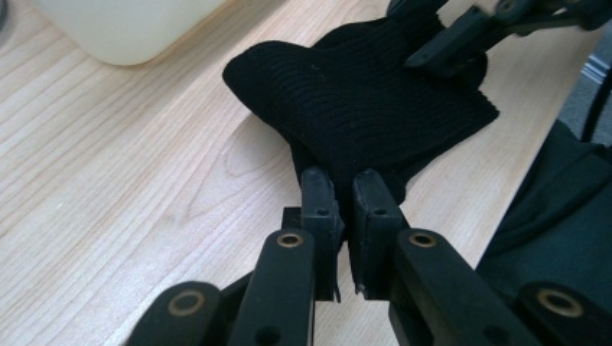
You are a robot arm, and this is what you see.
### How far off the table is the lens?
About 15.6 centimetres

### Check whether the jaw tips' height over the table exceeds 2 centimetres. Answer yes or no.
Yes

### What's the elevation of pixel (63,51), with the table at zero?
About 0.0 centimetres

